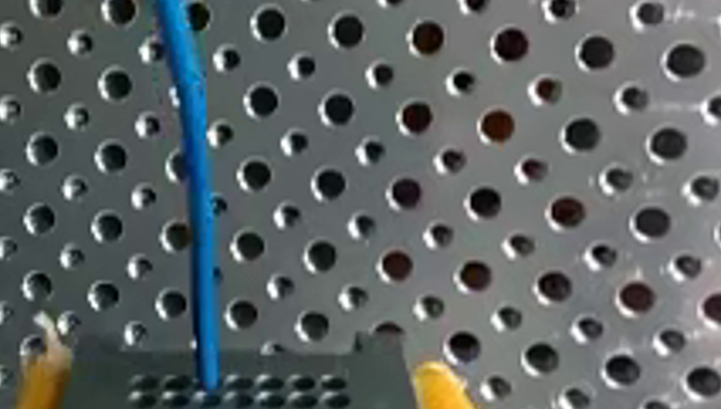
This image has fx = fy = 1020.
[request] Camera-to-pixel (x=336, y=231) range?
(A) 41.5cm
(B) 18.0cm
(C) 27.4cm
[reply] (C) 27.4cm
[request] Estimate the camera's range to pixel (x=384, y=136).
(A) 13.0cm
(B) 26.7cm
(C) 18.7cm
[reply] (B) 26.7cm
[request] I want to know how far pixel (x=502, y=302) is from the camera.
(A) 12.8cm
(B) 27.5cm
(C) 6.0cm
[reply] (B) 27.5cm
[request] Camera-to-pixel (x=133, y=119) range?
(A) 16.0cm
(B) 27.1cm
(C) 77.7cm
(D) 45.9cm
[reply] (B) 27.1cm
